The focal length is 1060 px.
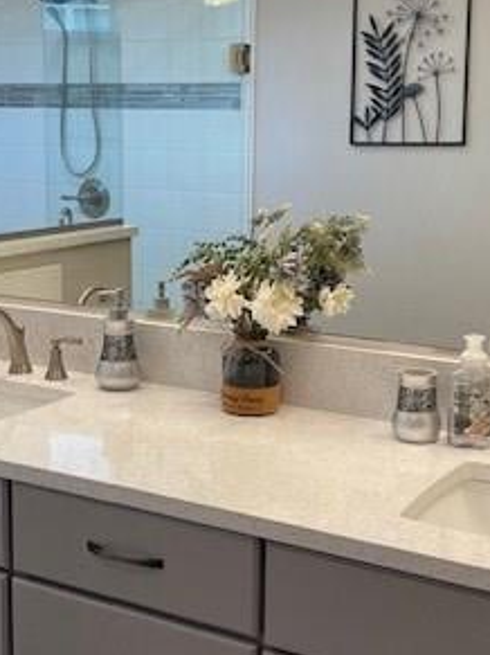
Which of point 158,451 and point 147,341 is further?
point 147,341

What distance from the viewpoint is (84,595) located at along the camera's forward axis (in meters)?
1.62

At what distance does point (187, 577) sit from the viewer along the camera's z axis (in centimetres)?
152

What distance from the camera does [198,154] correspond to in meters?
2.10

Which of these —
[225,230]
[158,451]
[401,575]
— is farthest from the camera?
[225,230]

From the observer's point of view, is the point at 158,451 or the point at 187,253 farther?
the point at 187,253

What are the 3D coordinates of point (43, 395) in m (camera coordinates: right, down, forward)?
(-0.40, 0.13, 2.11)

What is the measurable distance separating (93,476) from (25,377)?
676 millimetres

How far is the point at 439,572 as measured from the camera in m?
1.31

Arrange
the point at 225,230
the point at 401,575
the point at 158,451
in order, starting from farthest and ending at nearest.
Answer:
the point at 225,230 > the point at 158,451 > the point at 401,575

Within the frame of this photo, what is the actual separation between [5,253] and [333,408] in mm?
911

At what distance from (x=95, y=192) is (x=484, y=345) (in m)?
0.91

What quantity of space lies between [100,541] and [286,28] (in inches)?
38.7

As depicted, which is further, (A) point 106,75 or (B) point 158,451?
(A) point 106,75

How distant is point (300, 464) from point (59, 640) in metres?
0.46

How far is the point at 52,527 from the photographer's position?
163 centimetres

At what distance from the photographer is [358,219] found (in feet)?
6.25

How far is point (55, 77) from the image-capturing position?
2307mm

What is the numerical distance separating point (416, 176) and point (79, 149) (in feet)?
2.62

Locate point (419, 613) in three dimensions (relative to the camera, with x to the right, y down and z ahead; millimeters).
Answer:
(216, 355, 1345)

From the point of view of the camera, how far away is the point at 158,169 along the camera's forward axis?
2.16 m

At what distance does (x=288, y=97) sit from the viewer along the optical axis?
1.96 meters

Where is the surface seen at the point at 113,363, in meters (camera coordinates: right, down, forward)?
(-0.26, 0.07, 2.08)
